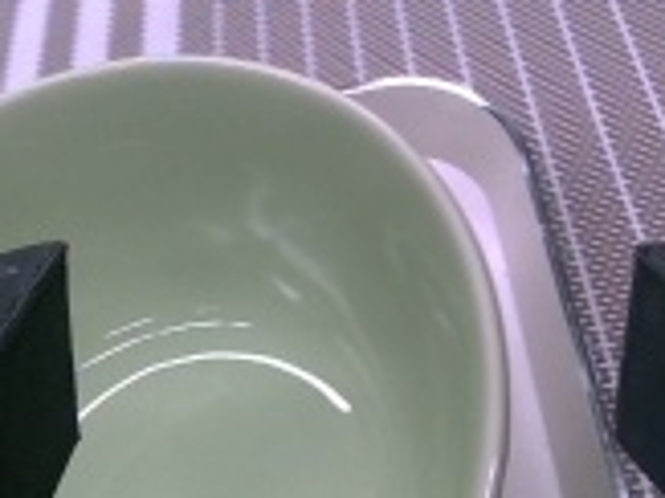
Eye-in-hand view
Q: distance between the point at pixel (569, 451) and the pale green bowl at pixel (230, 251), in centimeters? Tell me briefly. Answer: Straight line: 7.1 centimetres.
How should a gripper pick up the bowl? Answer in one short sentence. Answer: Grip the bowl gently by its rim, with one finger inside and one outside, and keep it level.
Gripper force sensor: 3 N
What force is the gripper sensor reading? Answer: 3 N
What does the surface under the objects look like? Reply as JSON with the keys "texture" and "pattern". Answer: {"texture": "woven", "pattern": "pale stripes"}
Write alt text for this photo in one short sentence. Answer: A shiny green bowl seen close up between dark gripper fingers, beside a pale item with a rounded corner.
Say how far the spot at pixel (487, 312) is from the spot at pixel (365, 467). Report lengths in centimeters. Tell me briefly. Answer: Looks like 6.4 centimetres.
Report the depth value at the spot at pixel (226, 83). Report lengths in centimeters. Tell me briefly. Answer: That's 14.2 centimetres.
